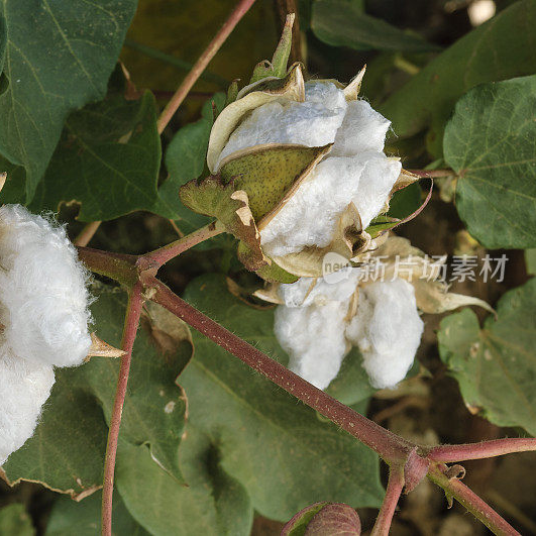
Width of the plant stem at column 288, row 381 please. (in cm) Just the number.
0.5

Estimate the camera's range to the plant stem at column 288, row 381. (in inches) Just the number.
11.0

